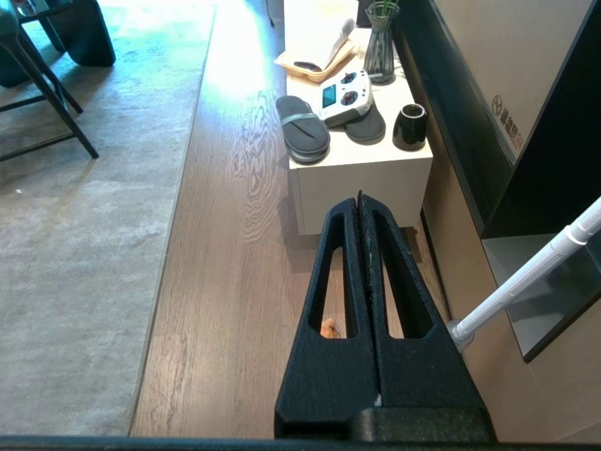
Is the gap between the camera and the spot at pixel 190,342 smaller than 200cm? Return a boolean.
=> true
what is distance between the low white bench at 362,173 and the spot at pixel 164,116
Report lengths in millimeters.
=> 1205mm
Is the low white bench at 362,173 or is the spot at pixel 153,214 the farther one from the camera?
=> the spot at pixel 153,214
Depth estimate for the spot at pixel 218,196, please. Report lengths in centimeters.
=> 157.2cm
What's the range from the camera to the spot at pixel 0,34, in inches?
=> 51.4in
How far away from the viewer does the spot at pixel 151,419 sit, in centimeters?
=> 108.8cm
